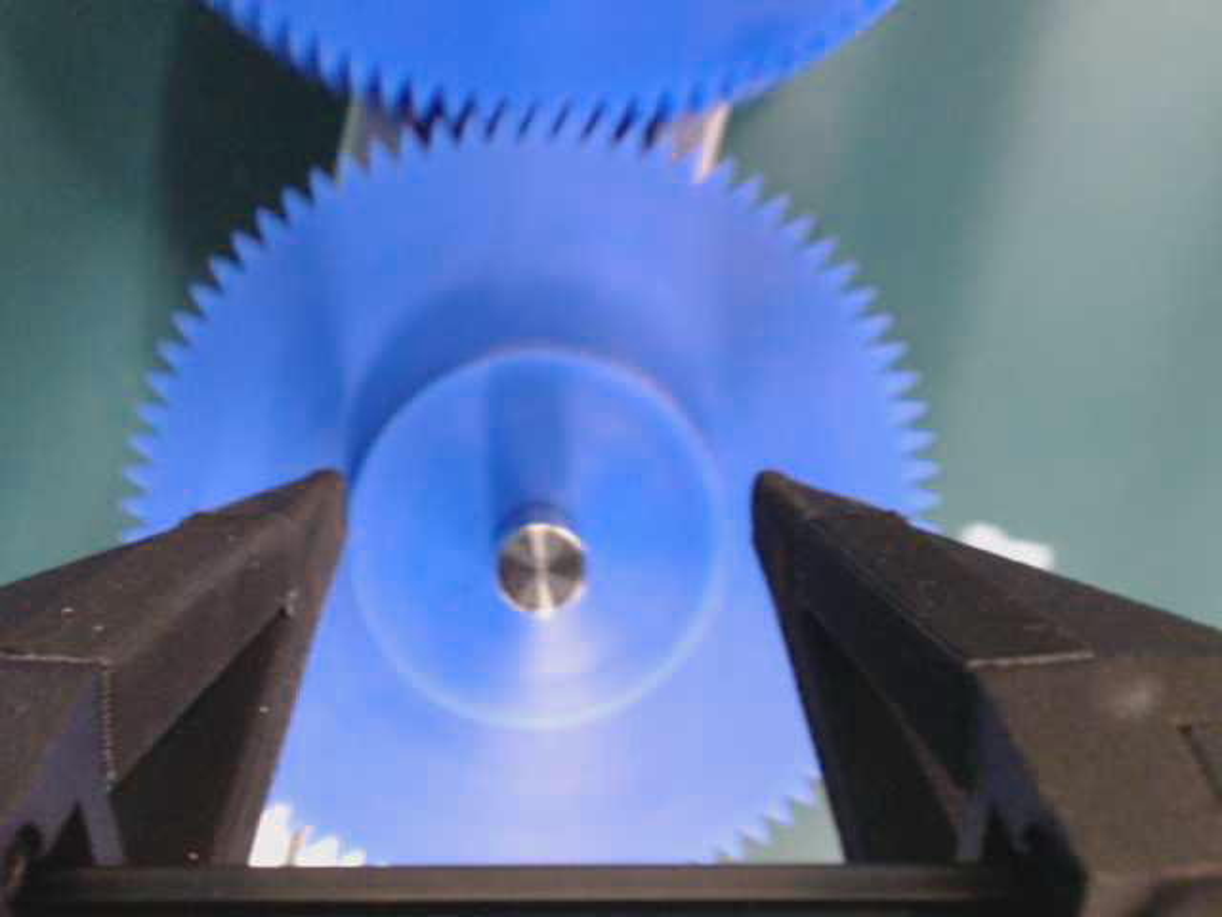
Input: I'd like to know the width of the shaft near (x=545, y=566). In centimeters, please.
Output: 1.2cm
